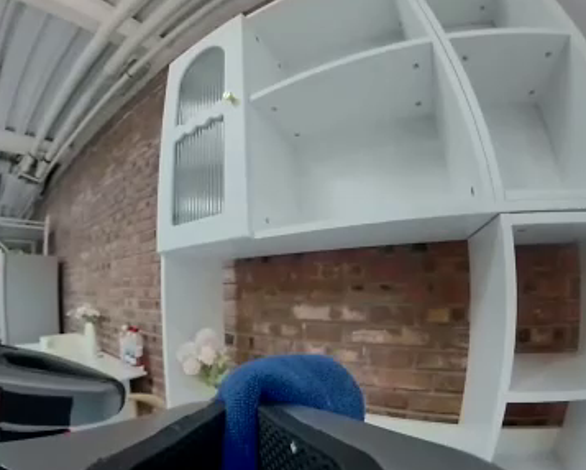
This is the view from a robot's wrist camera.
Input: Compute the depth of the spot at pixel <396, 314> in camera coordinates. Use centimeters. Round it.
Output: The range from the camera to the spot at pixel <396, 314> is 61 cm.
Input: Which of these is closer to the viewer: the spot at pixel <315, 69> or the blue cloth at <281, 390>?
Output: Comparing the spot at pixel <315, 69> and the blue cloth at <281, 390>, the smaller distance from the camera belongs to the blue cloth at <281, 390>.
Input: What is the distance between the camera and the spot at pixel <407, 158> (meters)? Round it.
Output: Measured from the camera, the spot at pixel <407, 158> is 0.60 m away.
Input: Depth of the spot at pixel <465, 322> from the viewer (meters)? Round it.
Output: The camera sees the spot at pixel <465, 322> at a depth of 0.54 m.
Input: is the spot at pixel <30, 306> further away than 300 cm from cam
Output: no
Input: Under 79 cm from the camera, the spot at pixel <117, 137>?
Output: no
